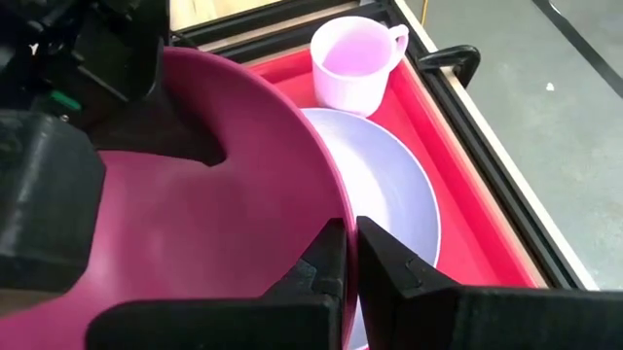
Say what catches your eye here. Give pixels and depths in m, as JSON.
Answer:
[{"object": "pink mug", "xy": [351, 59], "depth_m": 0.390}]

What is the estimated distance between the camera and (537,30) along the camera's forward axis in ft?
5.693

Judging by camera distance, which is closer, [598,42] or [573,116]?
[573,116]

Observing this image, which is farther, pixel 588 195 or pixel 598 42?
pixel 598 42

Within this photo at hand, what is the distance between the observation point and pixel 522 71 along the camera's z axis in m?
1.610

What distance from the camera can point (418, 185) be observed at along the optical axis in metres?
0.331

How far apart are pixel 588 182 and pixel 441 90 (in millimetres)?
1386

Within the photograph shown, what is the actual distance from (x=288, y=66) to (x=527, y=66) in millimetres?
1698

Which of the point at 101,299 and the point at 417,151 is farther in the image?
the point at 417,151

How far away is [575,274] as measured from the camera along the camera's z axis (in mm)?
308

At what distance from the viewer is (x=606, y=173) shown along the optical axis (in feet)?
4.475

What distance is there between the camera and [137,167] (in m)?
0.152

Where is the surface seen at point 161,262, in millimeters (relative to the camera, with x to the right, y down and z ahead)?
(-80, 45, 161)

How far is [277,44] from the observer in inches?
17.48

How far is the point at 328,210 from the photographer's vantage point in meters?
0.125

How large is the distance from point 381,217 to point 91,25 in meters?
0.302

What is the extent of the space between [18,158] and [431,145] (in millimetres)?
379

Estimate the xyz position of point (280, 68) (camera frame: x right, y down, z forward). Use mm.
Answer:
(-49, -143, 421)
